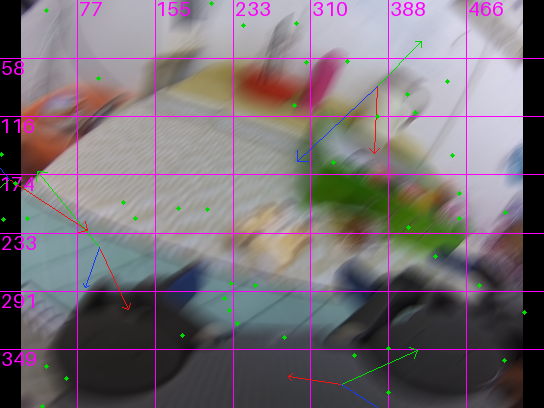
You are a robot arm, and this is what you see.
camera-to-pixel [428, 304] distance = 6.8 cm
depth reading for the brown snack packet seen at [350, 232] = 25.5 cm
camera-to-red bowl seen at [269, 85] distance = 53.3 cm
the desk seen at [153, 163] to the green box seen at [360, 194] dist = 23.9 cm
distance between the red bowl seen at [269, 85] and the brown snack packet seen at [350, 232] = 45.1 cm
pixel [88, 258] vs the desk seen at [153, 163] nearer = pixel [88, 258]
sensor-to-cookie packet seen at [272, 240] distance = 20.1 cm
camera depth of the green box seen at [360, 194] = 26.0 cm
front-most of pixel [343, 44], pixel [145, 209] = pixel [145, 209]
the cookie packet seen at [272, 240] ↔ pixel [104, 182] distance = 17.6 cm
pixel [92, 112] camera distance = 46.1 cm
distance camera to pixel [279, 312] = 16.6 cm
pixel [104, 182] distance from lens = 18.2 cm
